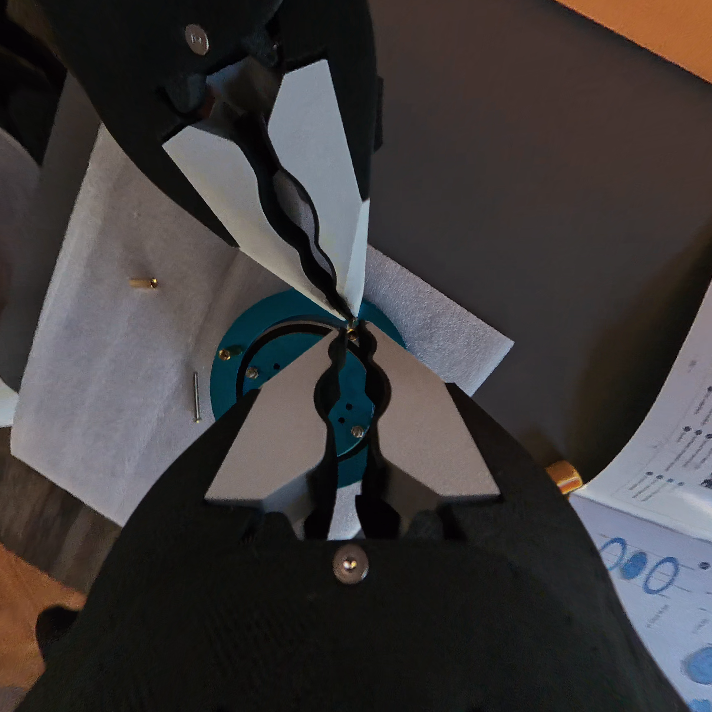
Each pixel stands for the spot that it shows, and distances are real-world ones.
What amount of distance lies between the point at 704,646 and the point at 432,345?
27.8cm

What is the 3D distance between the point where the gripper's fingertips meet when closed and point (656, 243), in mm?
169

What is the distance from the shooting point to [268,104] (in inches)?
5.68

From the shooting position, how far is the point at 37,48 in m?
0.422

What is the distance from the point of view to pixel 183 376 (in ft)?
0.702

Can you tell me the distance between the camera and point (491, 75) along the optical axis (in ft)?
0.501

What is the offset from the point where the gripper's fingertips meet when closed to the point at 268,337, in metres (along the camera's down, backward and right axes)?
(0.002, -0.021, -0.049)

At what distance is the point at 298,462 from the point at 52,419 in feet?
0.933

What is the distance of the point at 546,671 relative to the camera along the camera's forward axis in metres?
0.040

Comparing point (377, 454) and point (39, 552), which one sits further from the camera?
point (39, 552)

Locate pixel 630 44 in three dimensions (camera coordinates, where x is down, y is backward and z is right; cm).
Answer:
(-14.9, -14.2, 13.1)

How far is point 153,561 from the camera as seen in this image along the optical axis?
5.4 cm

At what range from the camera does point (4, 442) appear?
1.235m

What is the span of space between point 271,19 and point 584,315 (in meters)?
0.193

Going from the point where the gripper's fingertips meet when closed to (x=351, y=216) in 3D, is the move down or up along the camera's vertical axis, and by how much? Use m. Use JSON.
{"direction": "up", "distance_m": 0.041}

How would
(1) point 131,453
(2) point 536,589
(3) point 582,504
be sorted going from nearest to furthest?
(2) point 536,589 → (3) point 582,504 → (1) point 131,453

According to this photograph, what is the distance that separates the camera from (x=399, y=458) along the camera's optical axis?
0.073 m

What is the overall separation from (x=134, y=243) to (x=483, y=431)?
0.763 feet

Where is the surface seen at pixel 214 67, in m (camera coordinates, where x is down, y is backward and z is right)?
(-0.085, -0.088, -0.042)

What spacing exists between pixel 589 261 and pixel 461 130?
10.0 centimetres

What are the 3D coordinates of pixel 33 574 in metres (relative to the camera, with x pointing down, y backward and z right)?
(1.017, -1.391, -1.500)

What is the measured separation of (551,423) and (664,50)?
0.629ft

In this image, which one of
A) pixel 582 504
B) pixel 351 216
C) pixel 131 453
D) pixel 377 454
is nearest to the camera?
pixel 377 454

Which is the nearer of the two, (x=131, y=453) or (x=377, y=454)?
(x=377, y=454)

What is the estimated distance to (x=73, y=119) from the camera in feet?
0.607

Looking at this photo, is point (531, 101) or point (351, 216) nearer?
point (351, 216)

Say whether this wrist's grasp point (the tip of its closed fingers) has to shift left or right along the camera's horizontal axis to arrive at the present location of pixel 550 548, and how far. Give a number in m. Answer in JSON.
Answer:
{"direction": "right", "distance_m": 0.038}
